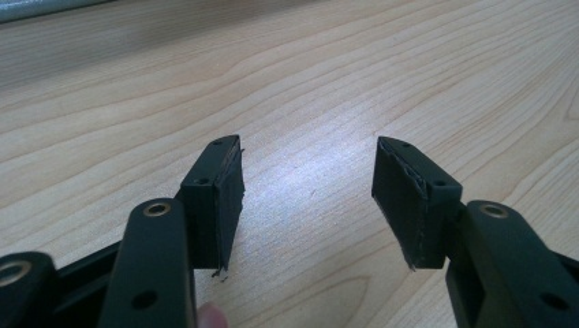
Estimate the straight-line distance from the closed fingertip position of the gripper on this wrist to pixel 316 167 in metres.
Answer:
0.04

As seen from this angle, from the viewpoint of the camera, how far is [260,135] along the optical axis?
0.476 ft

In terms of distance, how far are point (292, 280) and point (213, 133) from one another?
0.07 meters

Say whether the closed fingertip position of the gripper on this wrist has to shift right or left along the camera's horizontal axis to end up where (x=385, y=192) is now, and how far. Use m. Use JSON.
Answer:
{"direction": "right", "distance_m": 0.028}

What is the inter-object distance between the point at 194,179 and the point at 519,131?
193 mm

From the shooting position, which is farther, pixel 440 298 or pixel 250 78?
pixel 250 78

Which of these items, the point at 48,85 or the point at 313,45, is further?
the point at 313,45

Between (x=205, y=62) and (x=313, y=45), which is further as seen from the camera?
(x=313, y=45)

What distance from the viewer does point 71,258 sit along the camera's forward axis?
0.11 meters

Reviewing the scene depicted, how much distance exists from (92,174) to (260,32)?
0.395ft

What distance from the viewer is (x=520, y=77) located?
204 millimetres

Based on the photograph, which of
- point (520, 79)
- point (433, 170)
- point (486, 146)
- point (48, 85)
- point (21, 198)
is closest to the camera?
point (433, 170)

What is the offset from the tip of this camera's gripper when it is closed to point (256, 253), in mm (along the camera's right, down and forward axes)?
(-18, 40, 11)

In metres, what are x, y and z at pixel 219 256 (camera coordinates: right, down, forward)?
(-0.019, 0.025, 0.082)

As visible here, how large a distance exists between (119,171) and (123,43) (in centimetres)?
7.7

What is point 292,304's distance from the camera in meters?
0.11

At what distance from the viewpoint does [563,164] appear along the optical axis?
0.17 m

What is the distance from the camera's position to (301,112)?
156mm

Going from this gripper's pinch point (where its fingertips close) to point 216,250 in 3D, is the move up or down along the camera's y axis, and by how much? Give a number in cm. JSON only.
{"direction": "down", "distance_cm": 2.8}

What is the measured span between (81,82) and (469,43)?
0.805 ft

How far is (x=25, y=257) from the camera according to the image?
5.8 centimetres

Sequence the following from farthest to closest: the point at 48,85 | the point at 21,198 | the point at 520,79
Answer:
the point at 520,79 > the point at 48,85 > the point at 21,198

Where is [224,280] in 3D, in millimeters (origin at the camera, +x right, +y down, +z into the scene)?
(-25, 44, 112)

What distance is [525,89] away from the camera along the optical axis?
0.650 ft

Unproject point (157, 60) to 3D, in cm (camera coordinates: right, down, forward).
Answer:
(-7.0, -5.5, 15.6)

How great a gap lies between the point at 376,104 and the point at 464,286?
11.8 centimetres

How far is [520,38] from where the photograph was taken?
0.744 feet
